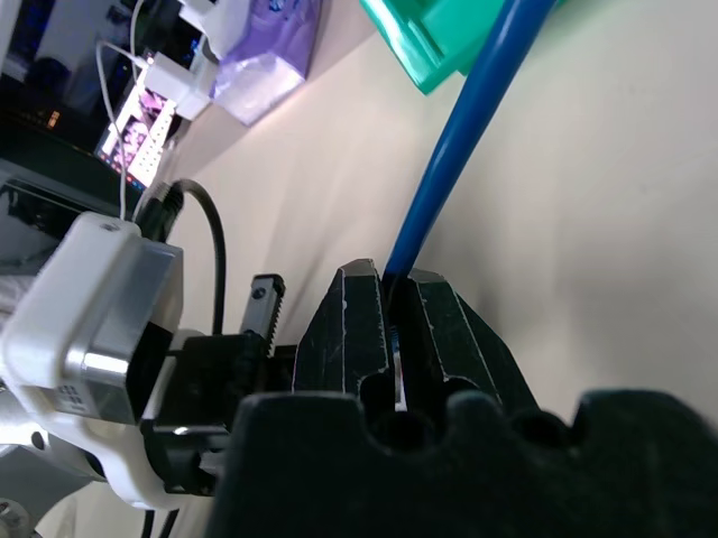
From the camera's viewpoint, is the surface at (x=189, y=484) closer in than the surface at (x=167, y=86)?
yep
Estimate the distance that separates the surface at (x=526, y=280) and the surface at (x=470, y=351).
roughly 3.7 inches
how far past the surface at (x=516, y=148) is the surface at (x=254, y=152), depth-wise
roughly 9.4 inches
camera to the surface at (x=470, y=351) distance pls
roughly 2.9 inches
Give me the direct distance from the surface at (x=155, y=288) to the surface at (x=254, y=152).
roughly 13.1 inches
